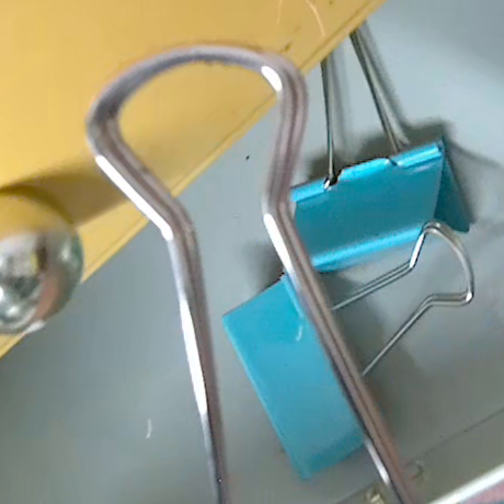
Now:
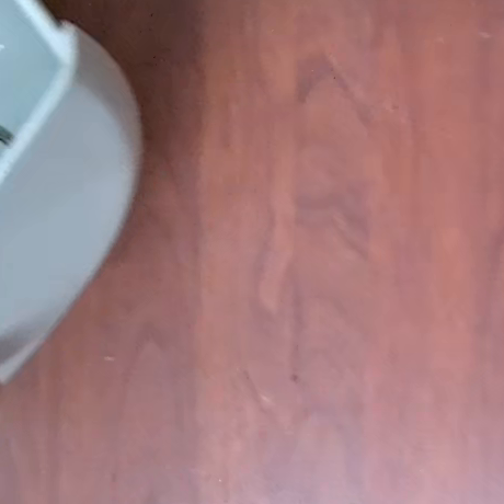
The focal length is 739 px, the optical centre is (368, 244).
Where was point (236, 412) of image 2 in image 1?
out of view
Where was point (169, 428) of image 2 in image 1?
out of view
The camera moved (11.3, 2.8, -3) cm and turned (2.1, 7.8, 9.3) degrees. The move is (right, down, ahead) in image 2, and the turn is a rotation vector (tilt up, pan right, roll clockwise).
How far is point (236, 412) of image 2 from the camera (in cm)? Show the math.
In image 1: out of view, so can't triangulate
Depth ~ 24.4 cm
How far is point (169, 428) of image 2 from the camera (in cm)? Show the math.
In image 1: out of view, so can't triangulate
Depth ~ 25.3 cm
